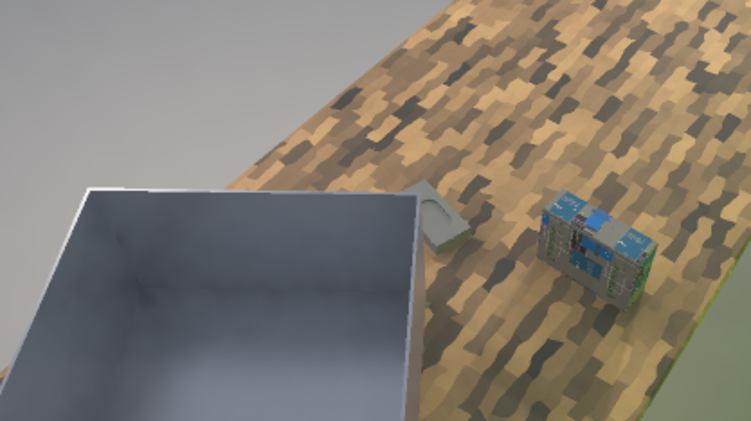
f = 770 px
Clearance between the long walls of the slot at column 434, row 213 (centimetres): 2.3
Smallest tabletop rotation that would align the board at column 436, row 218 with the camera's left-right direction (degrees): 58
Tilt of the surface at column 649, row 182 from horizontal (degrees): 0
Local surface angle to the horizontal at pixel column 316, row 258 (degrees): 90
